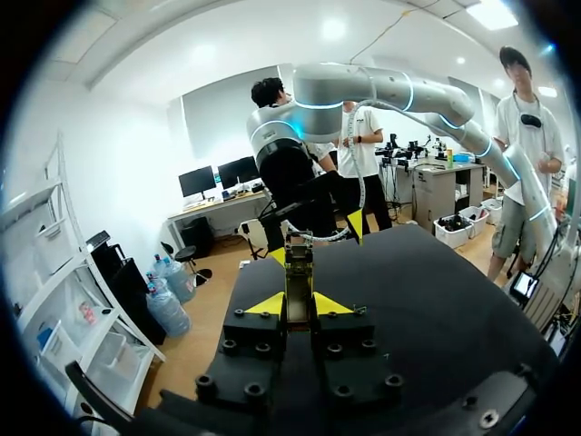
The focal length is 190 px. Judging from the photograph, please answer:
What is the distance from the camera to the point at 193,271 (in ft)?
6.655

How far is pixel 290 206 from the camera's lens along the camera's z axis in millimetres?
277

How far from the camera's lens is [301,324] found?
9.7cm

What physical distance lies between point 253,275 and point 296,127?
45.8 centimetres

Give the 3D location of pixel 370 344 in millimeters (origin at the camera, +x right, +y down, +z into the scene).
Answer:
(31, 53, 66)

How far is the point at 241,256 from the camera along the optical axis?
240.1cm

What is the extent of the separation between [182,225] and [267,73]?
2.708m

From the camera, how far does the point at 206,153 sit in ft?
8.739

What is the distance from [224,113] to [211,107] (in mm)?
259

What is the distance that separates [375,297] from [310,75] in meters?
0.478

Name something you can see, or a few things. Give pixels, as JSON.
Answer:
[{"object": "optical module", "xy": [299, 273]}]

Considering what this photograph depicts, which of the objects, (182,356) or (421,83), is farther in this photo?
(182,356)

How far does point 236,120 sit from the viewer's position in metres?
2.502

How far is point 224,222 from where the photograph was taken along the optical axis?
301.1 centimetres

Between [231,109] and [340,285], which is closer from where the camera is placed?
[340,285]

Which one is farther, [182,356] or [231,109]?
[231,109]

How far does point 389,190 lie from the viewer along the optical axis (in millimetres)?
2447

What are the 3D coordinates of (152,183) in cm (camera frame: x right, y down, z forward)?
(-195.1, -52.6, 197.7)
